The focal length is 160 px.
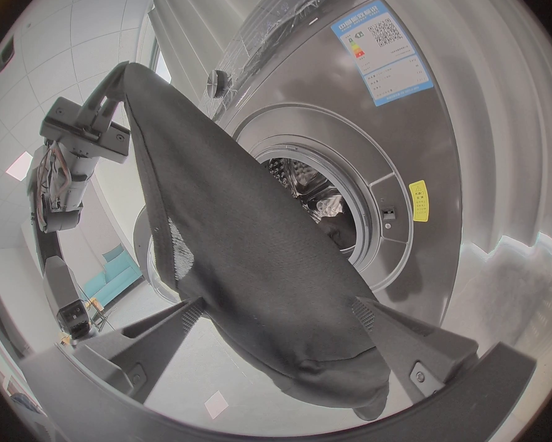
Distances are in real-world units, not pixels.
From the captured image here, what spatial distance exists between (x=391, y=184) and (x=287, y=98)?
18.3 centimetres

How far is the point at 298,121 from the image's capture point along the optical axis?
0.211 meters

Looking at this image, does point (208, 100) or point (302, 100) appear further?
point (208, 100)

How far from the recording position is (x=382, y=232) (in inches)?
8.59

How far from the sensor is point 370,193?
0.667 feet

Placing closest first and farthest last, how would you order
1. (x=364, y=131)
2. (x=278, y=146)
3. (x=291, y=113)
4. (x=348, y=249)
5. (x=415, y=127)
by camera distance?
(x=415, y=127) < (x=364, y=131) < (x=291, y=113) < (x=278, y=146) < (x=348, y=249)

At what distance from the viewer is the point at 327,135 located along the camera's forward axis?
19.6 centimetres

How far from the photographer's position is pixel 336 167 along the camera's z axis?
21.5cm

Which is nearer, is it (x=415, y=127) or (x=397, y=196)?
(x=415, y=127)

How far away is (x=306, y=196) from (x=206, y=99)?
1.670 feet

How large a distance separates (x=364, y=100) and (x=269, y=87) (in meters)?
0.141

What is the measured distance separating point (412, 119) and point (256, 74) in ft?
0.727

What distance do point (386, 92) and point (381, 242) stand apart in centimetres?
20.9

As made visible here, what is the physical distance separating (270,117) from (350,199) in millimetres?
182

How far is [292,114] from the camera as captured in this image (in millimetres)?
207

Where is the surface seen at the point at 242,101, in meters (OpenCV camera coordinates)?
(-0.060, -0.211, 0.242)

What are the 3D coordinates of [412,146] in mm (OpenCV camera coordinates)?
(145, -79, 128)

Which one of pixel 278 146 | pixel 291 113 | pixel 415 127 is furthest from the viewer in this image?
pixel 278 146

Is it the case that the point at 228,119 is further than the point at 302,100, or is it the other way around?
the point at 228,119

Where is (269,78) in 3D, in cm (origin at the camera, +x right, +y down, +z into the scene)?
(-1.0, -20.7, 18.6)

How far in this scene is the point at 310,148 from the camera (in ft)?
0.757

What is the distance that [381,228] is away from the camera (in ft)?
0.710

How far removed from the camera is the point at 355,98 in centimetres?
14.0
